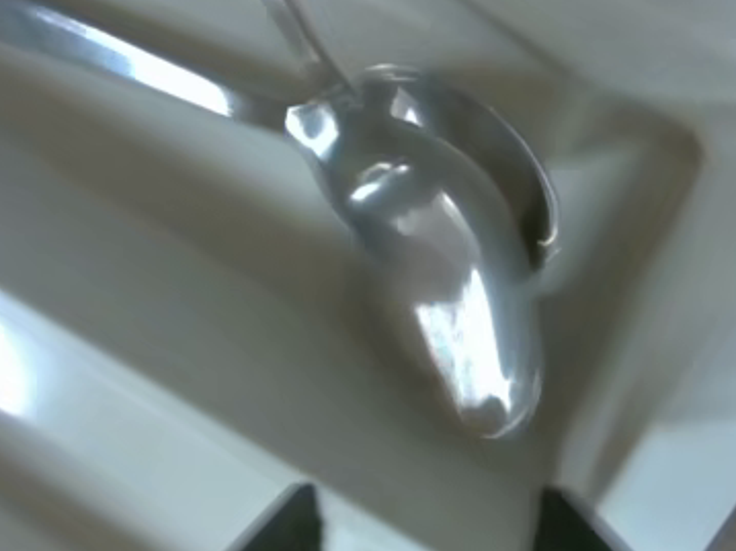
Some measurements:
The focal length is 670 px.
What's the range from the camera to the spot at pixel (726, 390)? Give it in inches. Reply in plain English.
The distance from the camera to the spot at pixel (726, 390) is 3.8in.
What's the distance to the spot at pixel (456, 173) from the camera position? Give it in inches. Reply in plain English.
Along the camera's viewing axis, the spot at pixel (456, 173) is 5.6in out.
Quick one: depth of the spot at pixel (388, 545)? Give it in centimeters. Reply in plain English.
The depth of the spot at pixel (388, 545) is 12.2cm.
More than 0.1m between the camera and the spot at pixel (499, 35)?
yes
